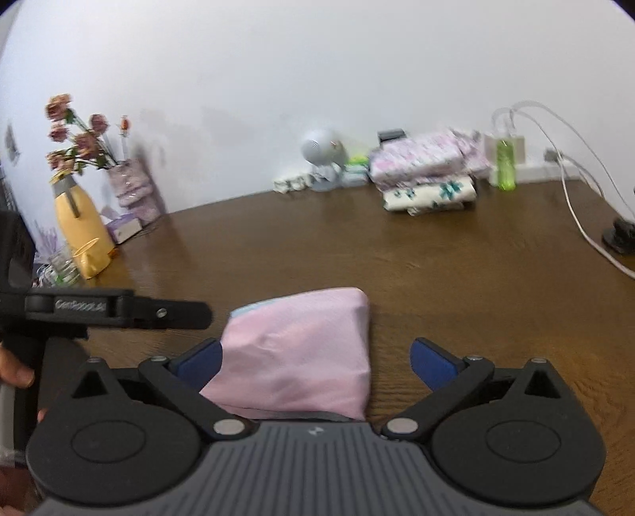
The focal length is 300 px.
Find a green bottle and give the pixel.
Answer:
[505,165]

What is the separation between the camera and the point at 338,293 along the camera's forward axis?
25.5 centimetres

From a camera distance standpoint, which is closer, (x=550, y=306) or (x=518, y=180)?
(x=550, y=306)

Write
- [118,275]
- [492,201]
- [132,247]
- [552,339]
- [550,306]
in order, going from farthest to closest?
[132,247], [118,275], [492,201], [550,306], [552,339]

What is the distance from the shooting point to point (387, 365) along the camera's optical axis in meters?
0.226

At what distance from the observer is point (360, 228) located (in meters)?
0.435

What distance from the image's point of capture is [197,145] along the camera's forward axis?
29.83 inches

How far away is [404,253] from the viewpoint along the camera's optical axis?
1.148ft

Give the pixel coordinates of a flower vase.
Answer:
(131, 187)

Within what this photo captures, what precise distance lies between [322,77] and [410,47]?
0.207 metres

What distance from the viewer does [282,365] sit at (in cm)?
22.3

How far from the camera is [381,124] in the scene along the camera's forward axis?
578 mm

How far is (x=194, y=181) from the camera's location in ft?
2.736

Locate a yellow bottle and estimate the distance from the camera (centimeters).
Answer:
(81, 226), 66.1 centimeters

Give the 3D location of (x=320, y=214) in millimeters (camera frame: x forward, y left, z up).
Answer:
(521, -4, 99)

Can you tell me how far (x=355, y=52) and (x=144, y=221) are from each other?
811mm

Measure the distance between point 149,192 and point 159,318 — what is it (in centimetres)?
89.2

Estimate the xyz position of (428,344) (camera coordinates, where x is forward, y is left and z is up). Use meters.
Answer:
(0.115, -0.046, -0.031)

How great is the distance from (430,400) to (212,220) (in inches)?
27.12
